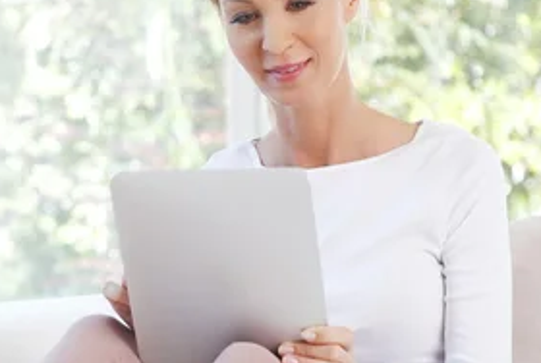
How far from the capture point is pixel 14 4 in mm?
4761

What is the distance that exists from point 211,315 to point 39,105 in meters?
2.84

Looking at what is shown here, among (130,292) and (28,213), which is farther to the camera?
(28,213)

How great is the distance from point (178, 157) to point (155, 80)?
0.69 ft

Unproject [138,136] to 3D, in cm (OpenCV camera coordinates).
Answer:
(-34, -12, 463)

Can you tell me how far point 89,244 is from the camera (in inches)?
186

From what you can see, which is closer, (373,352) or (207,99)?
(373,352)

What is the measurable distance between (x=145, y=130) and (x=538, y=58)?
105 cm

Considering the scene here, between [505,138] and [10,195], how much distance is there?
1.38 metres

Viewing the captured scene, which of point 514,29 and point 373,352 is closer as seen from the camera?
point 373,352

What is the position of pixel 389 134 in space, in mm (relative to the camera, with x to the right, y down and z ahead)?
(156, -62, 2373)

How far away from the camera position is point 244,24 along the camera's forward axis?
2.34m

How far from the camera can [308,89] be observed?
2351 millimetres

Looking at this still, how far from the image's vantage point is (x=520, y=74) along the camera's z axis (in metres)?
4.17

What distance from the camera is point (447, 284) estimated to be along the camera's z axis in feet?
7.37

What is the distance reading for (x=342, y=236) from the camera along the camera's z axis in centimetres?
231

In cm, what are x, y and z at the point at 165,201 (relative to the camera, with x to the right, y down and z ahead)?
(-11, 2, 195)

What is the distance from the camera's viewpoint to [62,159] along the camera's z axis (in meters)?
4.73

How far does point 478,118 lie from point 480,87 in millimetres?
72

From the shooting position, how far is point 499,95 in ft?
13.7

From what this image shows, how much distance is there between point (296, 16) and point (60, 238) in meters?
2.49
